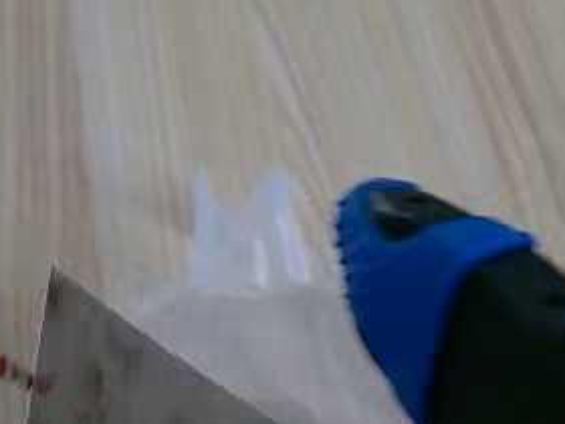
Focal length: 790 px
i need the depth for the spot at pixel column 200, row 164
Roughly 30.8 centimetres.
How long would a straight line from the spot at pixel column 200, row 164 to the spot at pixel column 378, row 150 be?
Roughly 7.1 centimetres.
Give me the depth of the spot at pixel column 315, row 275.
Roughly 29.7 centimetres.
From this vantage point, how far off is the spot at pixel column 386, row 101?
Roughly 32.9 centimetres.
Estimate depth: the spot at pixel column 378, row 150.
Roughly 32.0 centimetres.
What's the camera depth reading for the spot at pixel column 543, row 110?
Roughly 33.6 centimetres.
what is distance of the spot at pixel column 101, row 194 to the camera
Roughly 29.7 centimetres.
